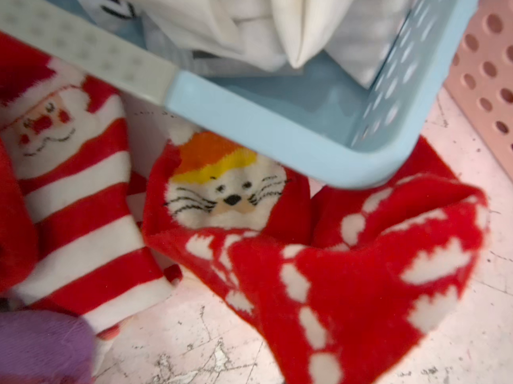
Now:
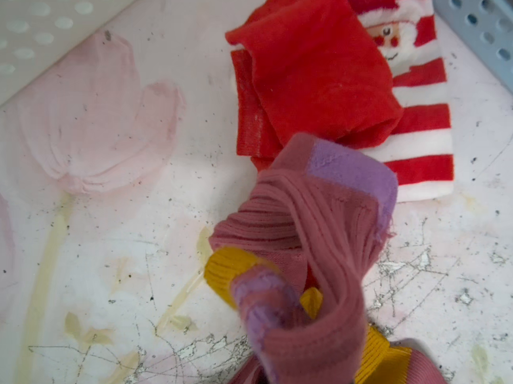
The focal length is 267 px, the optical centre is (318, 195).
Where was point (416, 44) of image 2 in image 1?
[91, 110]
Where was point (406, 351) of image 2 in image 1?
out of view
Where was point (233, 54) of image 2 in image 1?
out of view
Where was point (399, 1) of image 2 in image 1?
[51, 66]
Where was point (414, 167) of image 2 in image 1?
[102, 279]
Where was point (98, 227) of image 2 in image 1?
out of view
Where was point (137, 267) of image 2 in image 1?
out of view
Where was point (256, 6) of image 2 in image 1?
out of view
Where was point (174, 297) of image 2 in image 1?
out of view
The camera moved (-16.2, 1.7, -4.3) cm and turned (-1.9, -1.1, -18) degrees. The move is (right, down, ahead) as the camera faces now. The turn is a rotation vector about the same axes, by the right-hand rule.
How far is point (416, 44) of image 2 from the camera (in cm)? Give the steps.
In image 1: (91, 110)
Lens distortion: small, but non-square pixels can throw off triangulation
Depth ~ 18.2 cm
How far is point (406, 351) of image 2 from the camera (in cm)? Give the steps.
In image 1: out of view, so can't triangulate
Depth ~ 20.5 cm
